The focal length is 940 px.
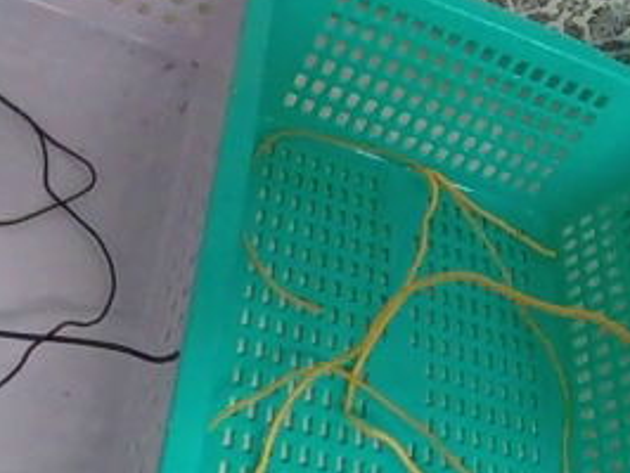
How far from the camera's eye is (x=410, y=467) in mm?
439

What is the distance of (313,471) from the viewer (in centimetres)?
42.1

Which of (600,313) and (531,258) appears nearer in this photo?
(600,313)

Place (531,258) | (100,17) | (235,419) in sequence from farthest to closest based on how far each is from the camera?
(531,258) > (100,17) > (235,419)

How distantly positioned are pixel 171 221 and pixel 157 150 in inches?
1.98

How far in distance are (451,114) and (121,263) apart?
7.95 inches

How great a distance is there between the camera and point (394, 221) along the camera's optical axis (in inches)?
20.42

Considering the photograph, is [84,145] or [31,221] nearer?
[31,221]

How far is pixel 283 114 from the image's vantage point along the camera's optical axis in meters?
0.513

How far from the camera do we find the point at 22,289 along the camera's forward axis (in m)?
0.410

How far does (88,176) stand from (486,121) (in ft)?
0.725

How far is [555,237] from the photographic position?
554mm

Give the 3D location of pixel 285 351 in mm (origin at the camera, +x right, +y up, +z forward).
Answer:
(-14, -54, 447)

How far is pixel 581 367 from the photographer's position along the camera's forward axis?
501 millimetres

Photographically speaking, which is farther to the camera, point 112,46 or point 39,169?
point 112,46

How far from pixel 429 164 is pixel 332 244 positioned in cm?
9.0

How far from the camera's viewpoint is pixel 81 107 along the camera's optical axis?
473 millimetres

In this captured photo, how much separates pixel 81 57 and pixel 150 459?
23.4cm

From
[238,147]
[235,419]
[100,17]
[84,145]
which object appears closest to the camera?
[238,147]

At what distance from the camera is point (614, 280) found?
506 mm

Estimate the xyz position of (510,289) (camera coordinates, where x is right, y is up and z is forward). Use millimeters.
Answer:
(109, -29, 522)

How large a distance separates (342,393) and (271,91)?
0.545 feet

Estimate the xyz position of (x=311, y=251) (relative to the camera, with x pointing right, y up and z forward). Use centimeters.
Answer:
(-0.2, -0.8, 48.3)
